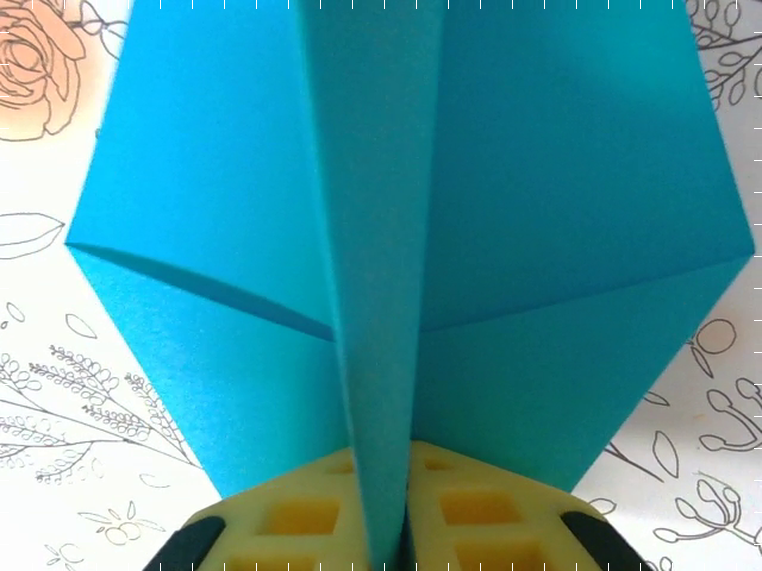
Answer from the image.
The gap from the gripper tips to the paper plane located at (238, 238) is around 53 mm.
